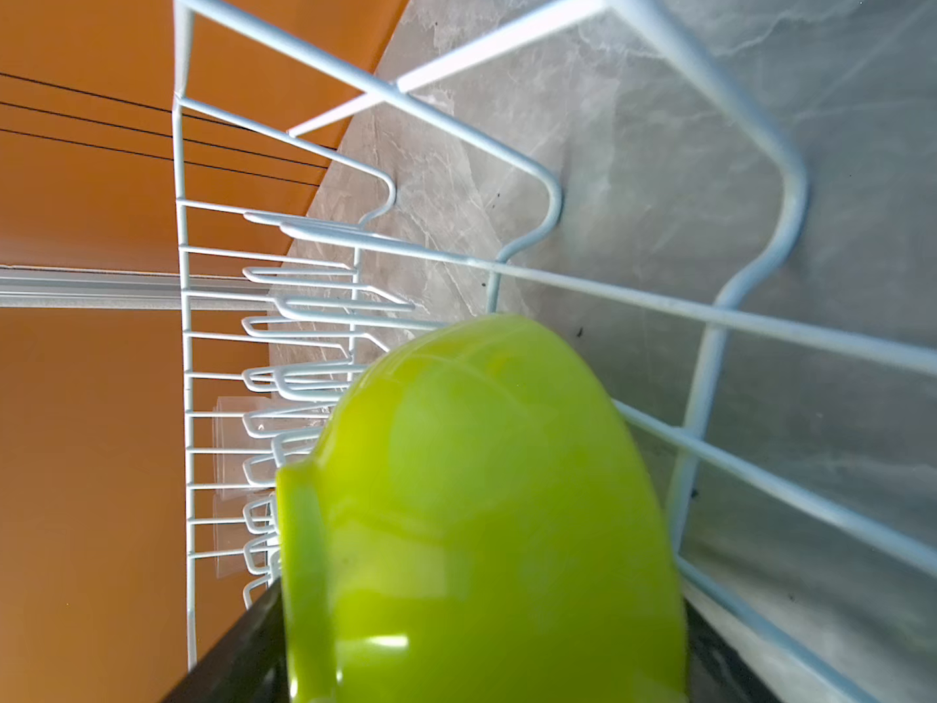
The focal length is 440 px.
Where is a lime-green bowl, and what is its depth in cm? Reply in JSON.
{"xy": [482, 598], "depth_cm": 6.6}
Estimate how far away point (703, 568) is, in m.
0.115
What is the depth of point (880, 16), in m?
0.085
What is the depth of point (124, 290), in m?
0.668
